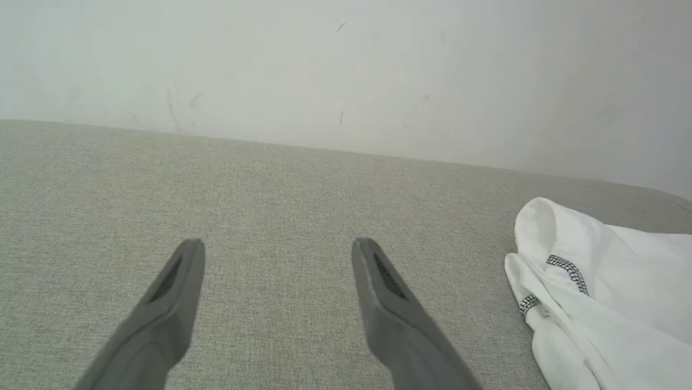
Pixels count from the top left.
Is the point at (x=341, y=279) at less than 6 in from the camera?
No.
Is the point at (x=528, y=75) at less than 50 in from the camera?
Yes.
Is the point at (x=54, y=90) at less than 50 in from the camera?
Yes.
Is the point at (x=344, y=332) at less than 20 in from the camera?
Yes.
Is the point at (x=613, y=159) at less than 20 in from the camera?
No.
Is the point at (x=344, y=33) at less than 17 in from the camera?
No.
